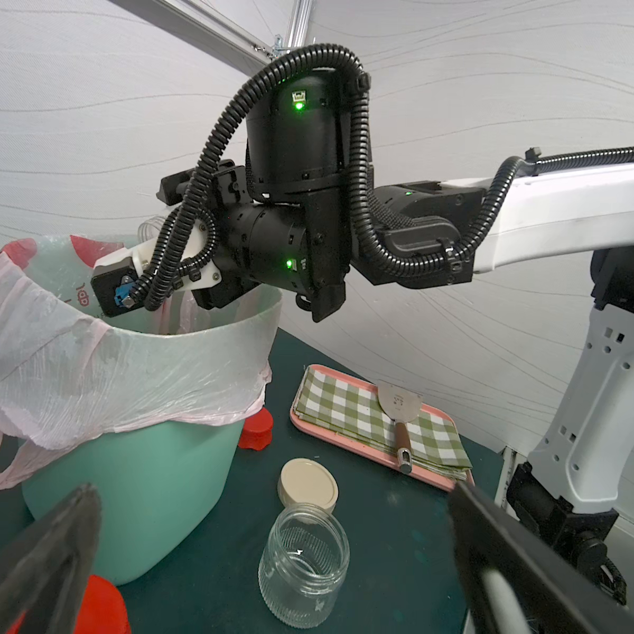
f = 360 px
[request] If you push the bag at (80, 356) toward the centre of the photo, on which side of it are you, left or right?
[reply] left
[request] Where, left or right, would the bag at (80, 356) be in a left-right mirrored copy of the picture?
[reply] right
